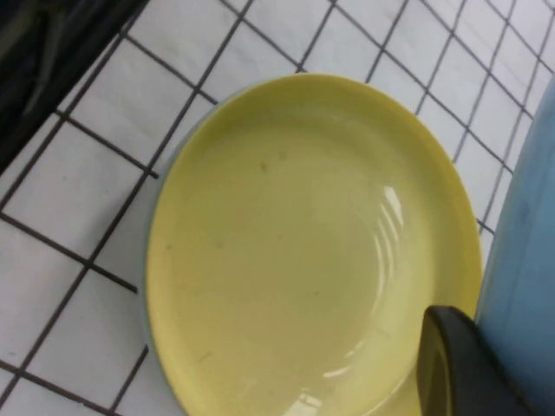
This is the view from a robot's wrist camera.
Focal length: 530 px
- closer to camera (the spot at pixel (514, 57) vs the yellow plate at (312, 251)): The yellow plate at (312, 251).
- depth to the spot at pixel (183, 374): 0.22 m.
- Euclidean the yellow plate at (312, 251)–the spot at pixel (264, 35): 0.12 m.
- the spot at pixel (497, 38) distance from viewpoint: 0.39 m.
